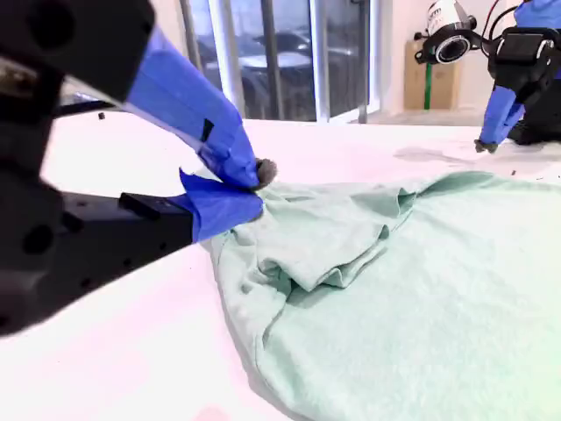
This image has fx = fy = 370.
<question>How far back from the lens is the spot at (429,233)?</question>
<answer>0.186 metres</answer>
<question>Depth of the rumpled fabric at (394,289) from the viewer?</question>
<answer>0.150 metres</answer>
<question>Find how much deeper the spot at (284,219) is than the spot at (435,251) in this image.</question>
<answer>0.035 metres</answer>
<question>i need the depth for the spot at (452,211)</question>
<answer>0.204 metres</answer>
